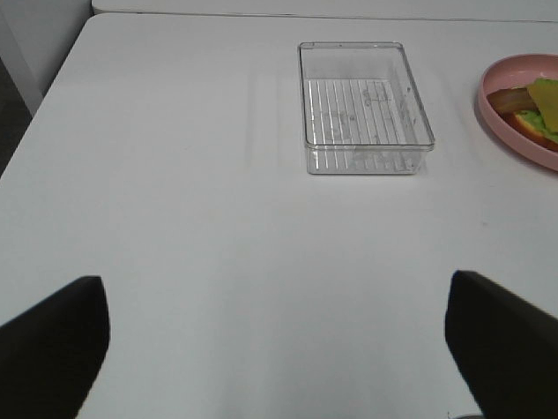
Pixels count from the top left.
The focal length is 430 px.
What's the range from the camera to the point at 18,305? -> Around 37.4 cm.
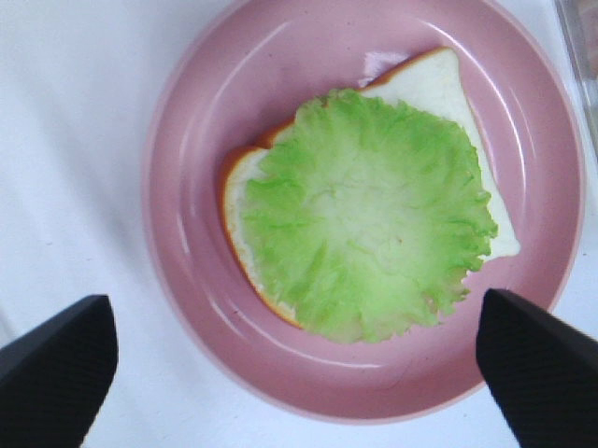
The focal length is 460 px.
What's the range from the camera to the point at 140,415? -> Around 23.0 cm.
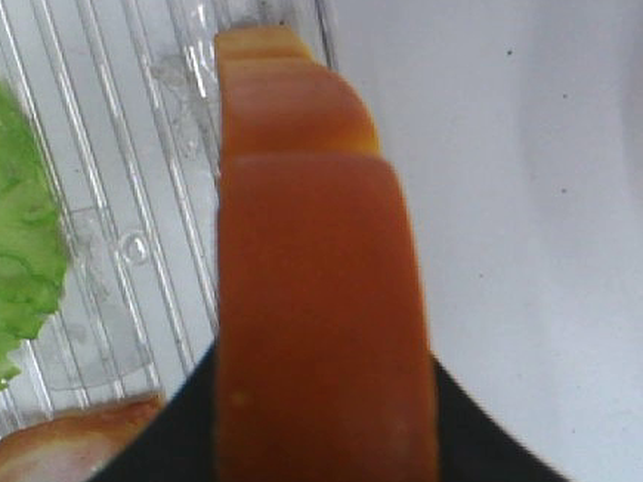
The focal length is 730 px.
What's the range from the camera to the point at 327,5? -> Around 18.1 cm.
